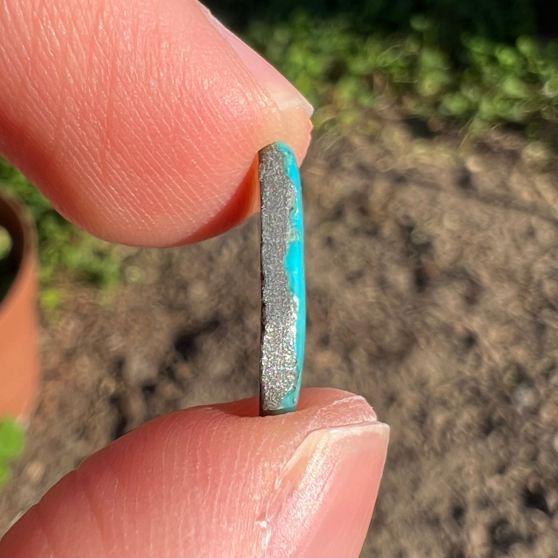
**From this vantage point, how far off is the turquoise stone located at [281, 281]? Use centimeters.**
Around 5.4 centimeters.

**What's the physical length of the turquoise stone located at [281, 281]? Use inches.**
I'd put the turquoise stone located at [281, 281] at 0.7 inches.

